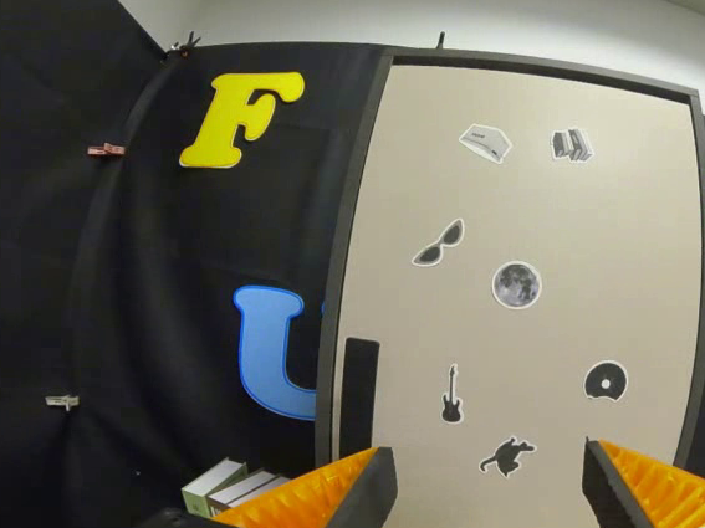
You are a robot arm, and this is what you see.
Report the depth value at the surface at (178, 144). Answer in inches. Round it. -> 42
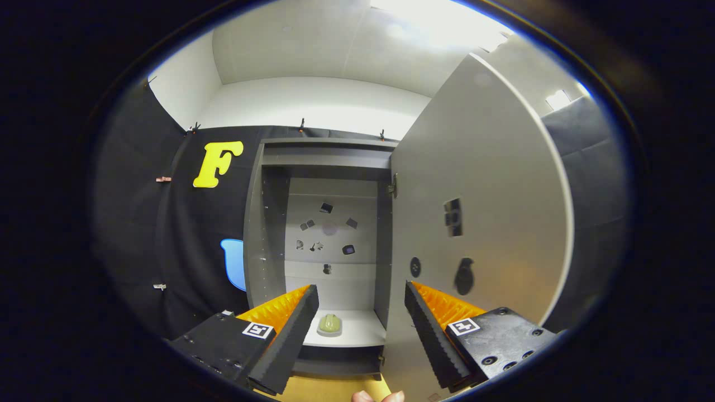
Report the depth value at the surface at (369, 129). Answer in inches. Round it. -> 47
